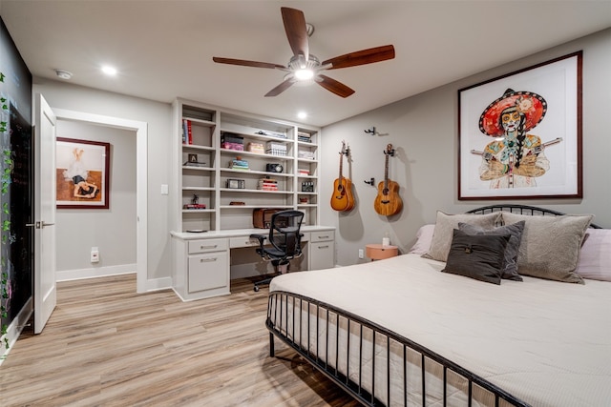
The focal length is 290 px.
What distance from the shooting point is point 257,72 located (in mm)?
2855

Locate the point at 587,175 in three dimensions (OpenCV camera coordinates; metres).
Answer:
(2.17, -0.21, 2.21)

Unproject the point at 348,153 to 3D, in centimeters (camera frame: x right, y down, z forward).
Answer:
(65, -75, 432)

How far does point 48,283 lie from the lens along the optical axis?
271 centimetres

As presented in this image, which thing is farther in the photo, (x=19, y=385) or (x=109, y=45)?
(x=109, y=45)

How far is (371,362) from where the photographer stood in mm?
1275

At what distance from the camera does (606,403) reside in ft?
2.41

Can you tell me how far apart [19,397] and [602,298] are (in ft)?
10.9

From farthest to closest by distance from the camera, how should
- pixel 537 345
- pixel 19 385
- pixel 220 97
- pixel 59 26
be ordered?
pixel 220 97 → pixel 59 26 → pixel 19 385 → pixel 537 345

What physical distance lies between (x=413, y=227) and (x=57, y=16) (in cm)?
372

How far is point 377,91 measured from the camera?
3328mm

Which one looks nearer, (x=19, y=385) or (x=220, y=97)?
(x=19, y=385)

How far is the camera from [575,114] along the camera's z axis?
2268 mm

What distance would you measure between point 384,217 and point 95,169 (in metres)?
4.40

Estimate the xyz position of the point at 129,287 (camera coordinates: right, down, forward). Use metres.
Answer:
(-2.36, 1.13, 3.85)

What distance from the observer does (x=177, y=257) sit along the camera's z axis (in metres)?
3.56

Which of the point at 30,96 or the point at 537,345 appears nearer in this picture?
the point at 537,345

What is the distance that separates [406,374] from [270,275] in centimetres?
344

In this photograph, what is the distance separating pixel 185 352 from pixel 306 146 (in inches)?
141

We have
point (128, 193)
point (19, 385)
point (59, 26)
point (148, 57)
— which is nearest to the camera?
point (19, 385)

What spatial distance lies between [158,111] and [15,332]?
2688 mm

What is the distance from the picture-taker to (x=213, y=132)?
3.97 m

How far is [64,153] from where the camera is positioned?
4223 millimetres
